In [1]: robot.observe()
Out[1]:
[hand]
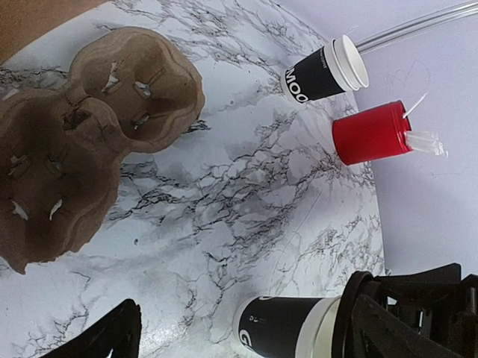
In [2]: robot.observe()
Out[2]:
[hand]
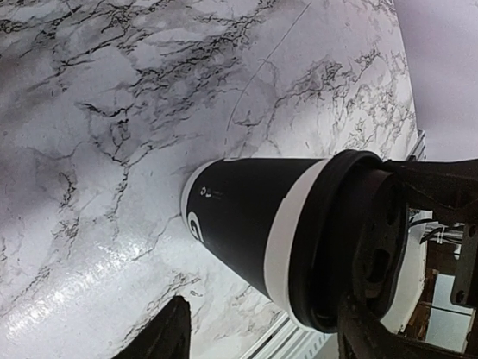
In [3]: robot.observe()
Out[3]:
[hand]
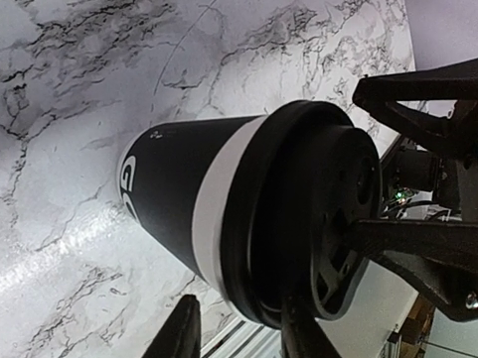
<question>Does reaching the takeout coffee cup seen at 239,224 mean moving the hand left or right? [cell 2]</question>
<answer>left</answer>
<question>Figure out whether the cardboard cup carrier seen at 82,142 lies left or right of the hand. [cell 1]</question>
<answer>left</answer>
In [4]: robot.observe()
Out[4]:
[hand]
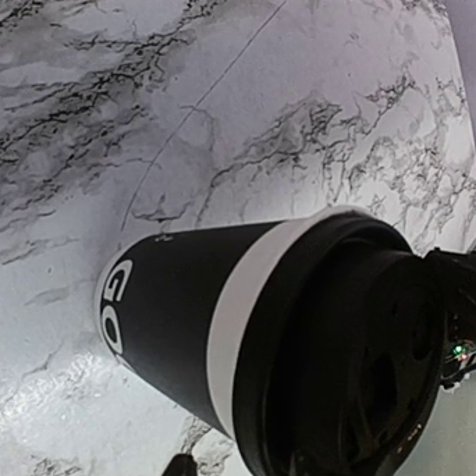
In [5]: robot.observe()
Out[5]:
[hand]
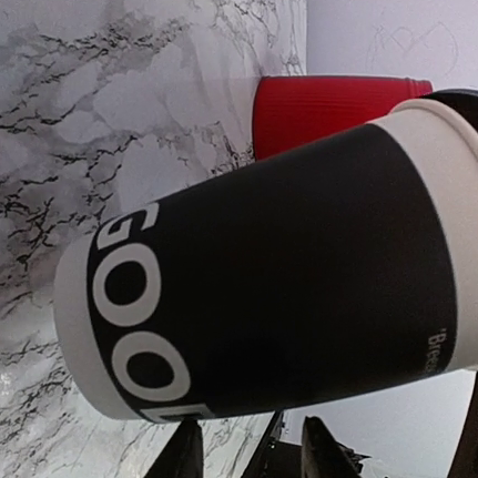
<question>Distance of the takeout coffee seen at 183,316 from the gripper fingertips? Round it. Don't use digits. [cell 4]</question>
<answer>two inches</answer>
